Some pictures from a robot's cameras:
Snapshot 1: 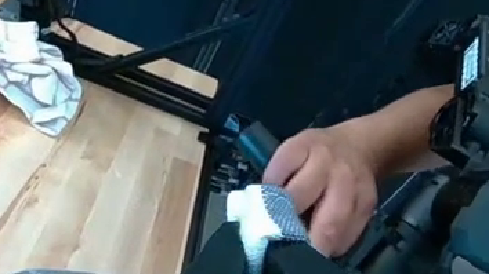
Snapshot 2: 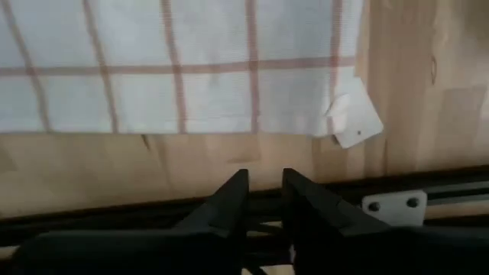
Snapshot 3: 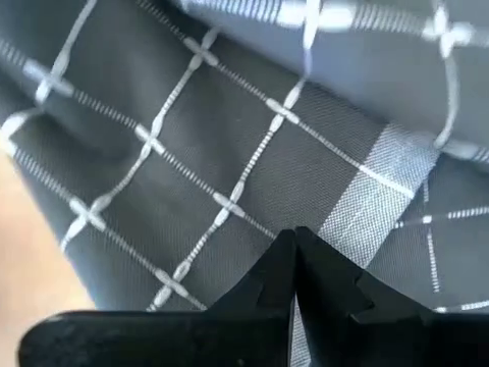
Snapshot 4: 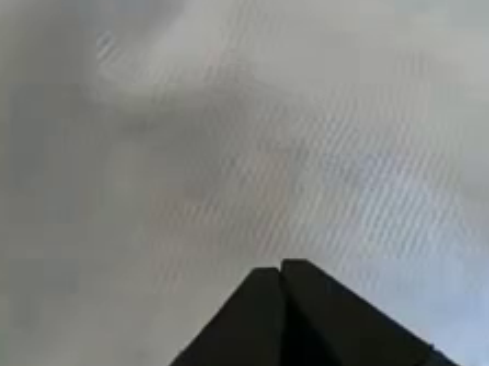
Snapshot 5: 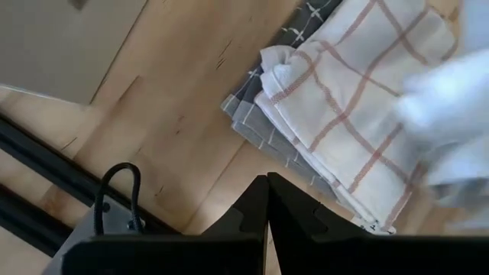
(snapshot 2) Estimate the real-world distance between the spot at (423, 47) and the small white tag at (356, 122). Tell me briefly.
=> I'd say 2.7 inches.
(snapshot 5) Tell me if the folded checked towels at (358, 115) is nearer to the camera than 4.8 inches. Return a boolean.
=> false
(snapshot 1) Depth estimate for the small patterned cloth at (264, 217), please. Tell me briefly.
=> I'd estimate 3.8 inches.
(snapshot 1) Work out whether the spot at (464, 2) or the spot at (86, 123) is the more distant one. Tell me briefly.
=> The spot at (464, 2) is the more distant one.
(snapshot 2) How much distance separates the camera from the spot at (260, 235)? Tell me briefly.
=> 9.1 inches, roughly.
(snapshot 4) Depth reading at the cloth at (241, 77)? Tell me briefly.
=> It's 6.4 inches away.
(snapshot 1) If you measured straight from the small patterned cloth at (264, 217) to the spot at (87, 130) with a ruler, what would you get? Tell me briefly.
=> It's about 25.9 inches.
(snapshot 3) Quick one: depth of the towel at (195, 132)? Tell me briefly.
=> Looks like 4.4 inches.
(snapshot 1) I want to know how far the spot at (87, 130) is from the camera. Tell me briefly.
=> The camera is 27.7 inches from the spot at (87, 130).
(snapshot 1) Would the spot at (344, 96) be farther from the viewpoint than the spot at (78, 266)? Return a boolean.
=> true
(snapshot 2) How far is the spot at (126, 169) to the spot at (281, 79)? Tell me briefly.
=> About 6.2 inches.
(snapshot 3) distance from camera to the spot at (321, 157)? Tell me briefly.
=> I'd say 4.4 inches.
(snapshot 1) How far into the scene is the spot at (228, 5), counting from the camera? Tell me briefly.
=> Close to 60.6 inches.
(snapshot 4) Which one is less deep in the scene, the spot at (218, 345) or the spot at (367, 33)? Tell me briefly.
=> Going with the spot at (218, 345).
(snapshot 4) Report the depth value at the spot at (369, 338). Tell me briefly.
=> 3.1 inches.
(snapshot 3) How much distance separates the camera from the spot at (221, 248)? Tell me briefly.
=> Depth: 4.4 inches.
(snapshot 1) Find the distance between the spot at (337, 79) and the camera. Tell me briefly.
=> That's 64.4 inches.
